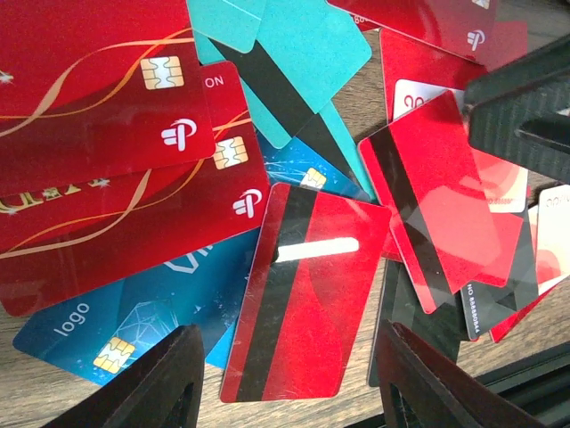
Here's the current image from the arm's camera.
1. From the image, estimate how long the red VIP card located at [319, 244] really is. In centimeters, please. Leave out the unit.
8.5
